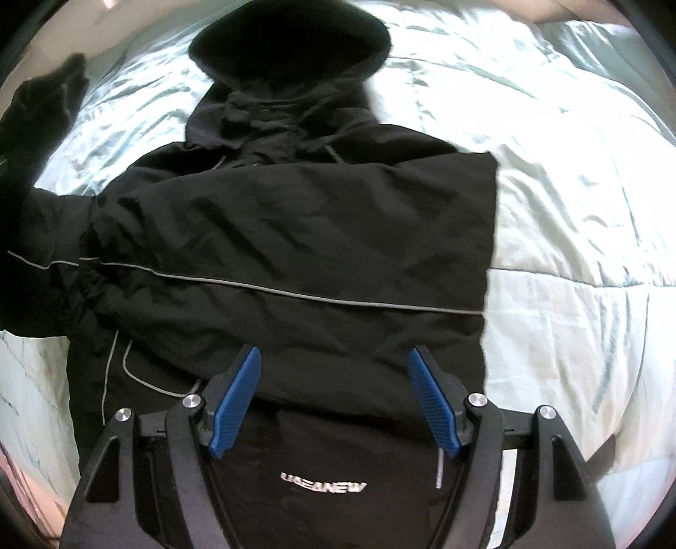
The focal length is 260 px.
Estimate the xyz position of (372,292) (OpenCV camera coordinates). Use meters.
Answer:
(0.025, 0.008, 0.206)

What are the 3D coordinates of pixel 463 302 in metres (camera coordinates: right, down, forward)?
(0.103, 0.016, 0.201)

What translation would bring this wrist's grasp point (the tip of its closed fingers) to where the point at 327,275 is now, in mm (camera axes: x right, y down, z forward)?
(-11, -42, 80)

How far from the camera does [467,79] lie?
0.263m

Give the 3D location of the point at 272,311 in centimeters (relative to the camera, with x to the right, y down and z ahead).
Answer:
(-5.4, 2.3, 20.5)

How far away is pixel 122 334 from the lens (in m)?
0.210

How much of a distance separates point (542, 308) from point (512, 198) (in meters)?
0.135

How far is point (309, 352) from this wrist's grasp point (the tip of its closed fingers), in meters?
0.075

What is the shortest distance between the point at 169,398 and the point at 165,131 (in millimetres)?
342

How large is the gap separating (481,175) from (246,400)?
262mm

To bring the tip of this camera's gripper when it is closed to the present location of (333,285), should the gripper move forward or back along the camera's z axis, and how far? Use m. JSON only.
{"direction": "forward", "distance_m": 0.078}

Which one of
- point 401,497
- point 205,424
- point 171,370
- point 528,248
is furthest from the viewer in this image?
point 528,248

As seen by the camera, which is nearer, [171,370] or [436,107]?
[171,370]

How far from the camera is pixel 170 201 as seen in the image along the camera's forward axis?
20.5 centimetres

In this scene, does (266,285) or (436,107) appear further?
(436,107)

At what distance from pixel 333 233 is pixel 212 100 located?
24.3 cm

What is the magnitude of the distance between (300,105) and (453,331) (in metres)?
0.269

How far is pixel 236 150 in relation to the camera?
0.785 ft

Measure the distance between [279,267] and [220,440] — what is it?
163mm

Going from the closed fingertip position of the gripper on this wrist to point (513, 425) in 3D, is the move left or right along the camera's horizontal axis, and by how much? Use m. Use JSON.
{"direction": "right", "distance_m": 0.052}

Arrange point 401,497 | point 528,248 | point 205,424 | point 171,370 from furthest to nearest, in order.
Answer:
point 528,248
point 171,370
point 401,497
point 205,424

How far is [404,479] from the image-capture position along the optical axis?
167 millimetres

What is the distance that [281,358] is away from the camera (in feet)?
0.646

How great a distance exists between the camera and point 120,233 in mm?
198

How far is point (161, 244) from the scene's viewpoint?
20.5 centimetres

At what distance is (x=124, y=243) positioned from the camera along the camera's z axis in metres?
0.202

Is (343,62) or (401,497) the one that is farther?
(343,62)
